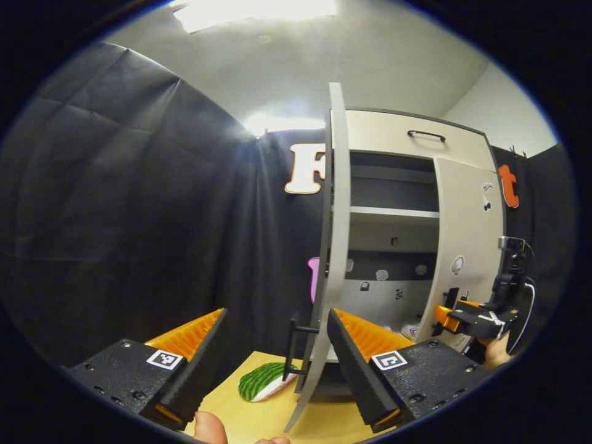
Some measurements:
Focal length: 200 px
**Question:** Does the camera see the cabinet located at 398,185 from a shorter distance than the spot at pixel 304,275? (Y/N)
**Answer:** Y.

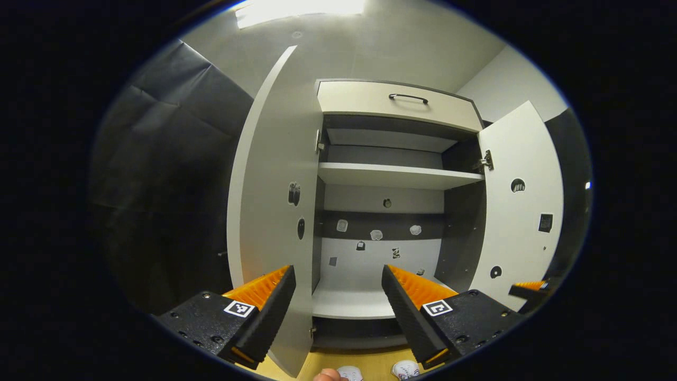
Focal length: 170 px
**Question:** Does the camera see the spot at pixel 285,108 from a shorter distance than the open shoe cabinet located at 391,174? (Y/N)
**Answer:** Y.

